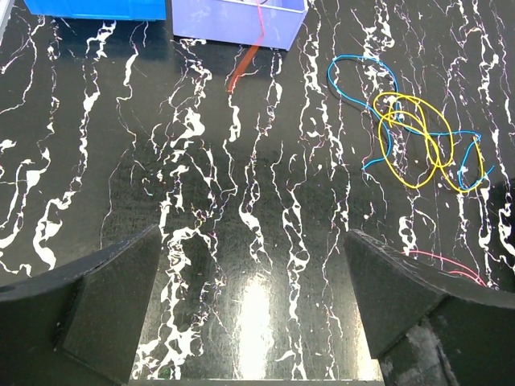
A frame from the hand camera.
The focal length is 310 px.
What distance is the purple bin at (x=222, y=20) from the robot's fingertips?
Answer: 35.3 centimeters
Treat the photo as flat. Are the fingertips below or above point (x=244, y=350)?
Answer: above
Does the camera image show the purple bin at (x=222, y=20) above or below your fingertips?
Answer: above
